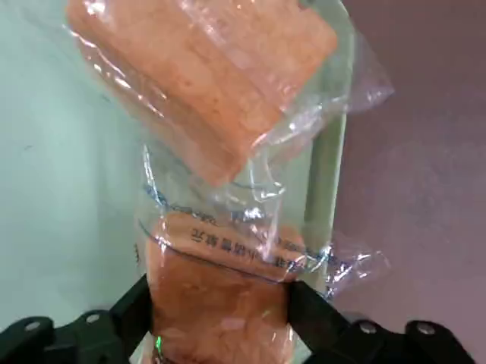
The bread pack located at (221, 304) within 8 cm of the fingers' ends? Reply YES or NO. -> YES
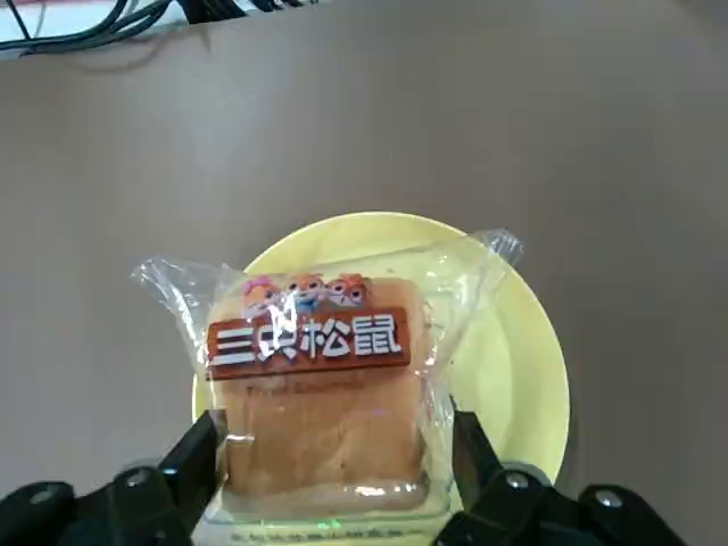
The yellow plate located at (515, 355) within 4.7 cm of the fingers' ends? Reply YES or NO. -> NO
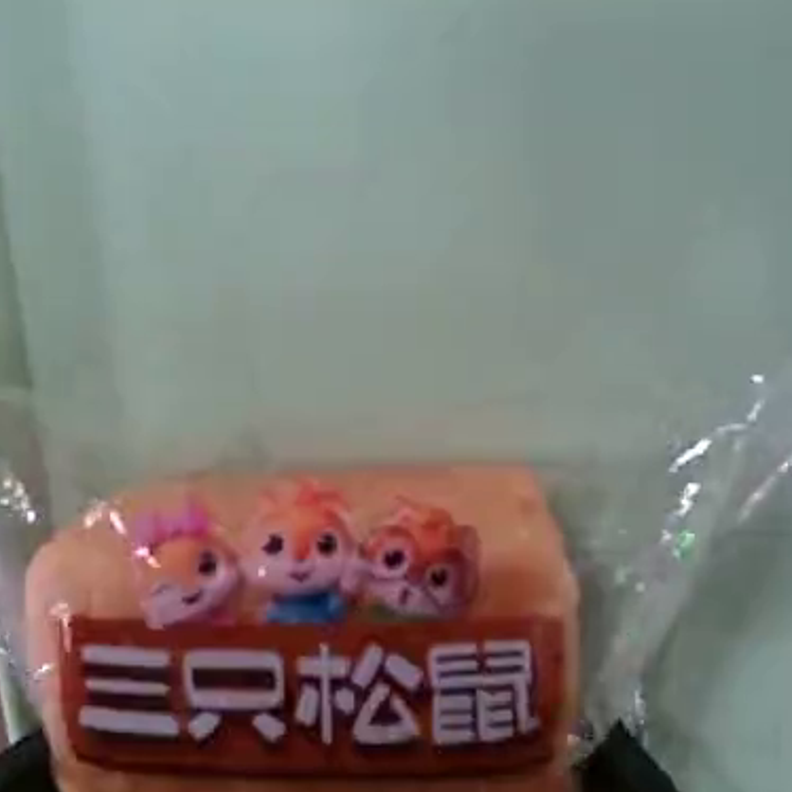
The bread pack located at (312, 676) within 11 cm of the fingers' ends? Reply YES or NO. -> YES
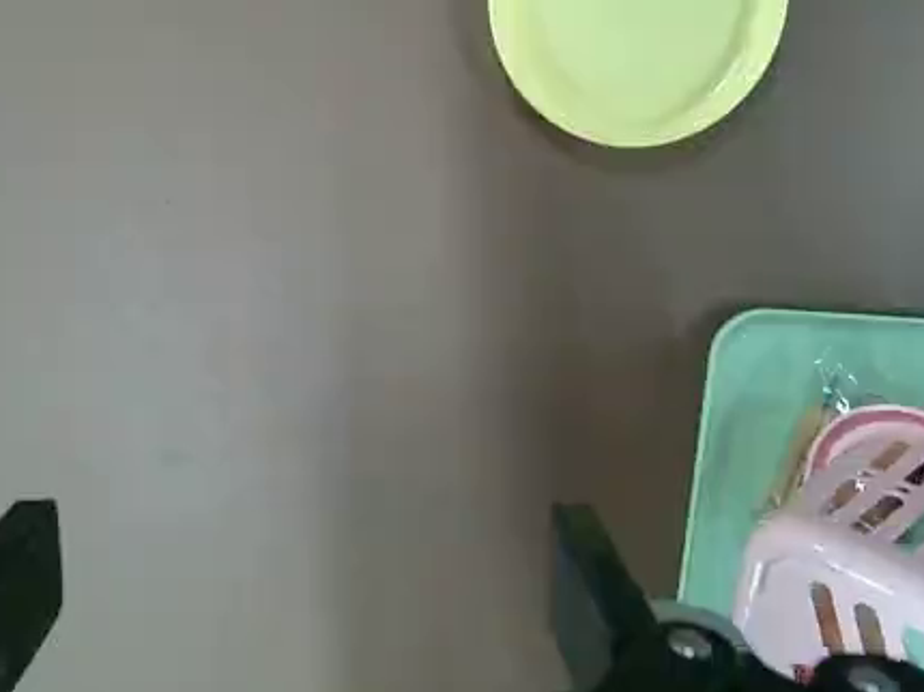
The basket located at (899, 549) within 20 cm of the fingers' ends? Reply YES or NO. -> NO
